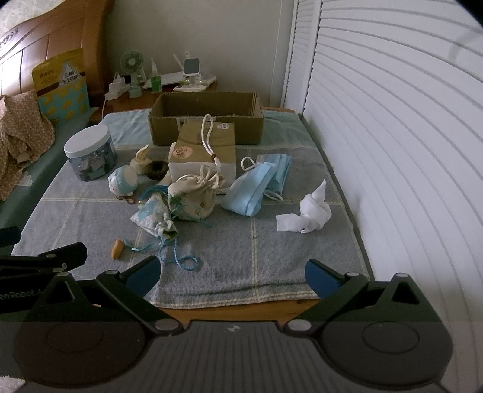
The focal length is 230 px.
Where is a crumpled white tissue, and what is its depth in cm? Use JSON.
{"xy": [310, 215], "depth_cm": 27.9}
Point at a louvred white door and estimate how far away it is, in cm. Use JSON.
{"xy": [392, 151], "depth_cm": 22.9}
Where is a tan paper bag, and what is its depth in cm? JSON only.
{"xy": [205, 148], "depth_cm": 31.8}
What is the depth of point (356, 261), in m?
0.263
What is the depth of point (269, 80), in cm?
98.2
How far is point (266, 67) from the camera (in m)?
0.932
